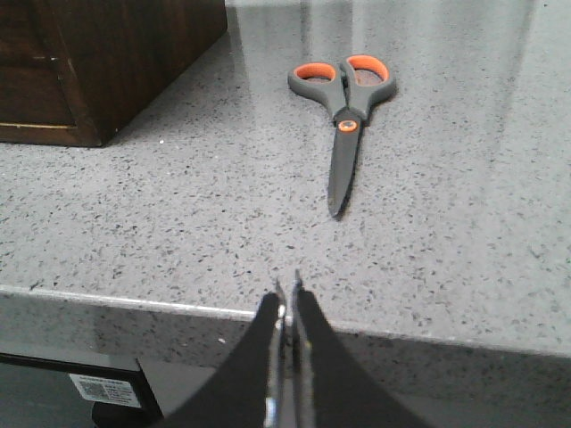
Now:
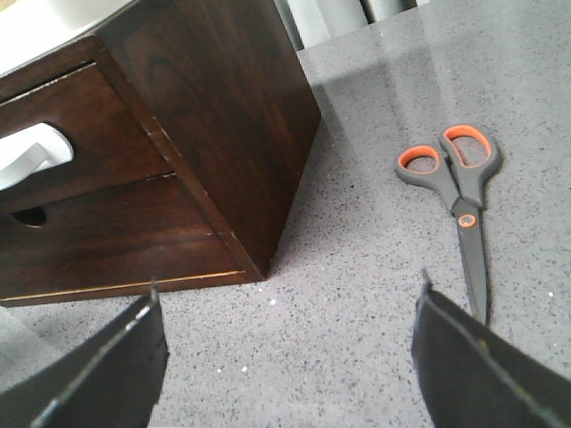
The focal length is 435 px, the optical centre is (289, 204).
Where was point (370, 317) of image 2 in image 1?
[214, 195]
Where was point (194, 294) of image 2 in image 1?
[4, 148]
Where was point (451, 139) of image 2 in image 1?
[353, 70]
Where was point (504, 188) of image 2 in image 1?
[391, 113]
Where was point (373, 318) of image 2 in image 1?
[217, 196]
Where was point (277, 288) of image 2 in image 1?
[113, 156]
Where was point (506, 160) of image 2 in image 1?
[399, 93]
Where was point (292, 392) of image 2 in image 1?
[87, 252]
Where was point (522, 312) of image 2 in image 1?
[379, 210]
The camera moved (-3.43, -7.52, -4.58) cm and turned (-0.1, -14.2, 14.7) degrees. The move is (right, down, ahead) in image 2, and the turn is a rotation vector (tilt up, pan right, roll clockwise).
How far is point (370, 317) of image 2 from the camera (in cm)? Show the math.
Same point in image 1: (214, 195)
Lens distortion: small
With the camera's turn undone = (214, 195) rotated by (0.1, 14.2, -14.7) degrees = (322, 200)
Shift in y = 200 - 317 = -117 px
Pixels from centre = 200 - 204 = -4 px
Depth = (focal length × move down - pixels from centre × move ahead) / shift = (435 × (-7.52) - (-4) × (-4.58)) / (-117) = (-3271.2 - 18.32) / (-117) = -3289.52 / (-117) = 28.1 cm
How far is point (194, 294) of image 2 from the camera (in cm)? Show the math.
Same point in image 1: (4, 148)
Lens distortion: small
With the camera's turn undone = (4, 148) rotated by (0.1, 14.2, -14.7) degrees = (134, 207)
Shift in y = 207 - 294 = -87 px
Pixels from centre = 207 - 204 = 3 px
Depth = (focal length × move down - pixels from centre × move ahead) / shift = (435 × (-7.52) - 3 × (-4.58)) / (-87) = (-3271.2 - (-13.74)) / (-87) = -3257.46 / (-87) = 37.4 cm
